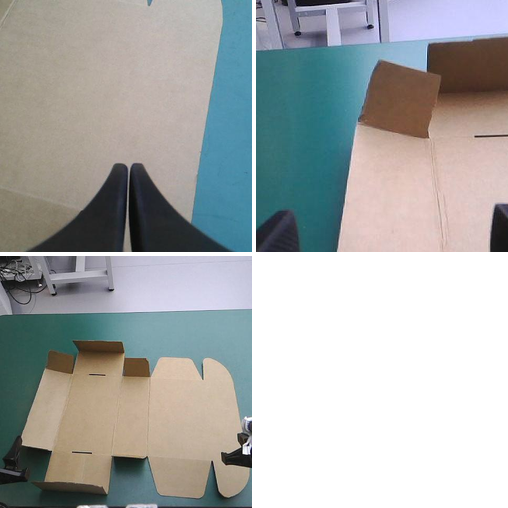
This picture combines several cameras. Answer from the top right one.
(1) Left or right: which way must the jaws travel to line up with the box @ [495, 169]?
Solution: From what I can see, right.
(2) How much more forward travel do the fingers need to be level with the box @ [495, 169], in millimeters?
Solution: Around 312 millimeters to go.
